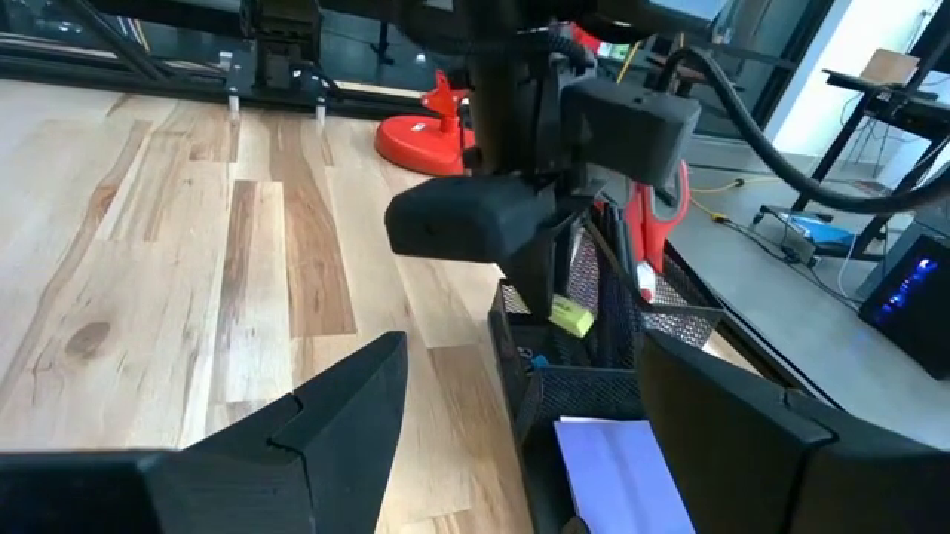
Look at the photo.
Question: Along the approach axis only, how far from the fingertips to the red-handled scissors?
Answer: 207 mm from the fingertips.

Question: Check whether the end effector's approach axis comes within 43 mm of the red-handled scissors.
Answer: No.

